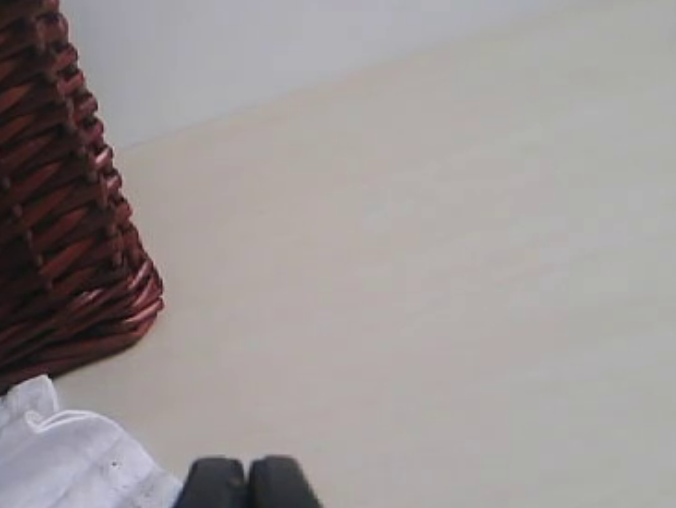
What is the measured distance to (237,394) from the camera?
0.407 m

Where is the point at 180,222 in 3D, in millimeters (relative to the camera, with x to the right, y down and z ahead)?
(-96, -19, 549)

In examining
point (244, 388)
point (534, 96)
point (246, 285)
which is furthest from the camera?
point (534, 96)

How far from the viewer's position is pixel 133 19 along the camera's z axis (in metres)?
0.616

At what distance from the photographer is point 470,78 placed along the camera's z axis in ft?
1.968

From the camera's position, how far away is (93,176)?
0.417 meters

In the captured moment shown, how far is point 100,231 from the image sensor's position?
431mm

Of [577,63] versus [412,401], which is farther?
[577,63]

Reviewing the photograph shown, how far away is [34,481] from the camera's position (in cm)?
39.0

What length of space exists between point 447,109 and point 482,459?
282 mm

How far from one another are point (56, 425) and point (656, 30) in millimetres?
422

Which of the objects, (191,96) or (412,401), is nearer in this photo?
(412,401)

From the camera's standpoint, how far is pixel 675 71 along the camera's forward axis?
53.7 centimetres

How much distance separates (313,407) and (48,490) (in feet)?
0.396

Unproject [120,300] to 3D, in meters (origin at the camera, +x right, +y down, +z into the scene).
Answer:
(-0.109, 0.023, 0.449)

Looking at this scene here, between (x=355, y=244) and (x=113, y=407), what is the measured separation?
0.494ft

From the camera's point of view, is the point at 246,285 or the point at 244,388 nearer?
the point at 244,388

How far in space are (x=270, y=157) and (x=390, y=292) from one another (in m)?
0.180

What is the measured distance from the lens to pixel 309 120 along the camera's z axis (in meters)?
0.614

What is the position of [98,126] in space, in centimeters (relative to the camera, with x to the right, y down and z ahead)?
(-11.2, -6.0, 42.1)

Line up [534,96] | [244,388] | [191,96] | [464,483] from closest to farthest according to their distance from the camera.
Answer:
1. [464,483]
2. [244,388]
3. [534,96]
4. [191,96]

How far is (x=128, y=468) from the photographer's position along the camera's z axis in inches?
15.14

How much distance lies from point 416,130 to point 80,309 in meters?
0.236
